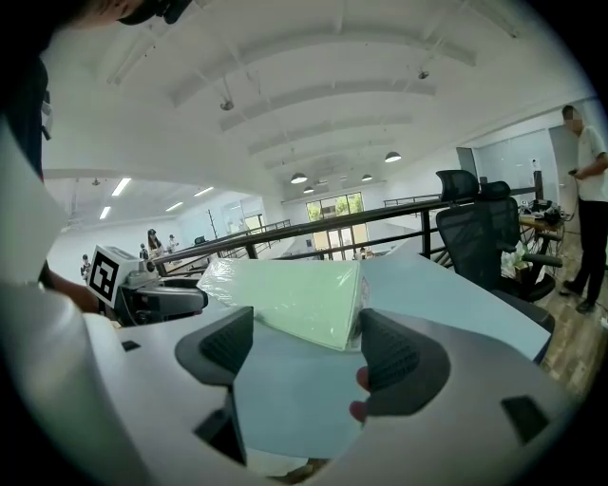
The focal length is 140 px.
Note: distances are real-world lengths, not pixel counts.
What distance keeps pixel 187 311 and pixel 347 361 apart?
0.308 metres

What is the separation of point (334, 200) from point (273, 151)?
3513mm

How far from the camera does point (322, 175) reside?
249.49 inches

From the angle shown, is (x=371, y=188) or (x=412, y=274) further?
(x=371, y=188)

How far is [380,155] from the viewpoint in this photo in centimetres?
553.2

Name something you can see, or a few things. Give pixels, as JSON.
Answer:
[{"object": "box", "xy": [295, 297]}]

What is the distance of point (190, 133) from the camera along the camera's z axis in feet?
6.939

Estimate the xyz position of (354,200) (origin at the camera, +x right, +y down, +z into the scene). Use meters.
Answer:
(2.430, -1.782, 6.477)

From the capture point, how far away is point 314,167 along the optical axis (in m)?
6.175

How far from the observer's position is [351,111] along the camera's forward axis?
3.064m

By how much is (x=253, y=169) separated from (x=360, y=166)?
479.3 centimetres

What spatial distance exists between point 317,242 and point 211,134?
278.72 inches

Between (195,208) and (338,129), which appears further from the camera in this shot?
(195,208)

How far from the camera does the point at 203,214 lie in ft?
17.261

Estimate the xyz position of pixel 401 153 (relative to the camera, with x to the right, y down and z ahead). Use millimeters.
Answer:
(3992, -3477, 4664)

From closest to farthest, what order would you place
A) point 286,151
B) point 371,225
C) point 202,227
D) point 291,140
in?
point 291,140, point 286,151, point 202,227, point 371,225

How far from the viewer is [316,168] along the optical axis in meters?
6.207

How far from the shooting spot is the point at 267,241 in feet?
3.641
